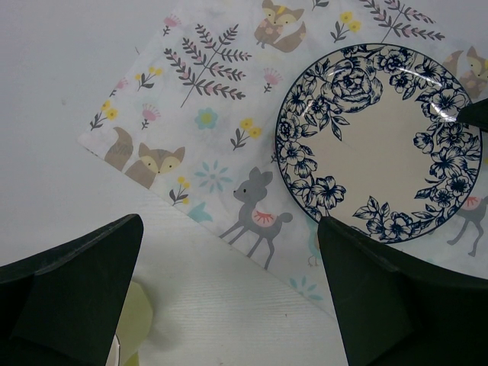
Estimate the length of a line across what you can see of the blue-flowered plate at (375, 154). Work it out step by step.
Real span ~ 21.4 cm
Edge pixels: (280, 109), (478, 171)
Apparent span = sqrt((478 - 280)**2 + (171 - 109)**2) = 207 px
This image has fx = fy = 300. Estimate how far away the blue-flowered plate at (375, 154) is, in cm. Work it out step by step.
Distance from the camera = focal length * real span / apparent span = 300 * 21.4 / 207 = 31.0 cm
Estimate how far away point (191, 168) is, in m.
0.34
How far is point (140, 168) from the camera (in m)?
0.34
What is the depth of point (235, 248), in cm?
33.0
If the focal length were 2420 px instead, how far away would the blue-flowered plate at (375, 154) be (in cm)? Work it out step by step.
Distance from the camera = focal length * real span / apparent span = 2420 * 21.4 / 207 = 250.2 cm
